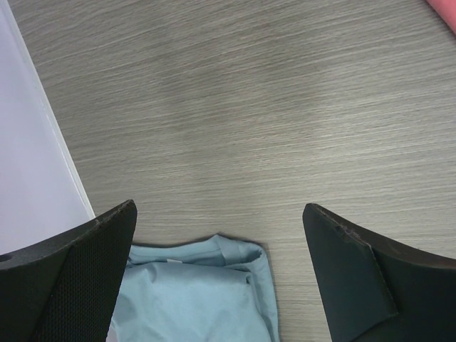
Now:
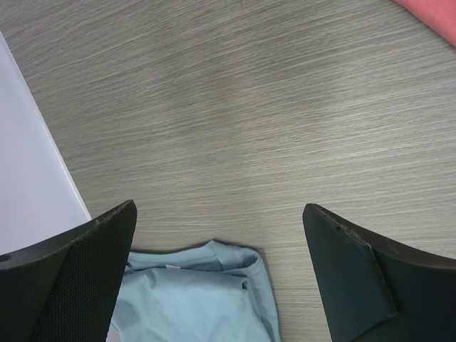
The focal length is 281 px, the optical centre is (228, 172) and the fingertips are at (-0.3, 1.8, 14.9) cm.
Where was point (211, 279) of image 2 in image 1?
[214, 273]
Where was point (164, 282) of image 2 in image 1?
[165, 276]
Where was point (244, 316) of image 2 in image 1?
[245, 312]
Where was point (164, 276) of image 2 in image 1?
[165, 270]
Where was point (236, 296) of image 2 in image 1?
[238, 291]
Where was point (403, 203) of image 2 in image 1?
[407, 201]
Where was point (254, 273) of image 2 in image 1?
[257, 268]
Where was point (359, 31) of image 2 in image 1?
[373, 32]
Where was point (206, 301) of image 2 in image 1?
[207, 295]
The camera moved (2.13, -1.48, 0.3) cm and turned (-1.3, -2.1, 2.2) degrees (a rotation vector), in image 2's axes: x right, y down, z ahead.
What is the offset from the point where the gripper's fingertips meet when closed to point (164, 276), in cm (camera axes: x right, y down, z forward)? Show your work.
In image 1: (165, 270)
Lens distortion: small
Without the rotation = (165, 270) rotated by (1.3, 2.1, -2.2) degrees = (180, 264)
Parallax in x = 180 - 164 = 16 px
Pixels from centre = 180 - 228 = -48 px
Depth = (focal length · move right - pixels from centre · move ahead) / parallax = (281 · 2.13 - (-48) · 0.3) / 16 = (598.53 - (-14.4)) / 16 = 612.93 / 16 = 38.3 cm
Right of the camera ≈ -8.9 cm
Down from the camera ≈ 14.2 cm
Offset = (right, down, depth) - fingertips = (-8.9, 14.2, 38.3) - (-0.3, 1.8, 14.9) = (-8.6, 12.4, 23.4) cm
Is that point where the fingertips would close? no
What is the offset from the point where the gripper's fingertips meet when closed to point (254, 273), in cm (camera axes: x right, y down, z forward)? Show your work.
In image 1: (257, 268)
Lens distortion: small
Without the rotation = (257, 268) rotated by (1.3, 2.1, -2.2) degrees = (271, 260)
Parallax in x = 271 - 254 = 17 px
Pixels from centre = 271 - 228 = 43 px
Depth = (focal length · move right - pixels from centre · move ahead) / parallax = (281 · 2.13 - 43 · 0.3) / 17 = (598.53 - 12.9) / 17 = 585.63 / 17 = 34.4 cm
Right of the camera = (x - centre x) · depth / focal length = (254 - 228) · 34.4 / 281 = 3.2 cm
Down from the camera = (y - centre y) · depth / focal length = (273 - 172) · 34.4 / 281 = 12.4 cm
Offset = (right, down, depth) - fingertips = (3.2, 12.4, 34.4) - (-0.3, 1.8, 14.9) = (3.5, 10.6, 19.5) cm
Is that point where the fingertips would close? no
